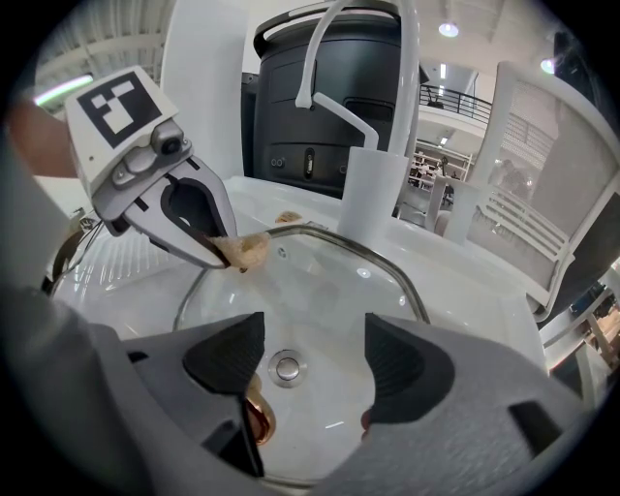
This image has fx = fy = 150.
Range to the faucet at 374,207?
12.6 cm
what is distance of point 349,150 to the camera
34.7 cm
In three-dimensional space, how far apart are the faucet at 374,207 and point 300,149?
37.8 cm
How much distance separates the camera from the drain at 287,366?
19.2 cm
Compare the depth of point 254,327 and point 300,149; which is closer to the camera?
point 254,327
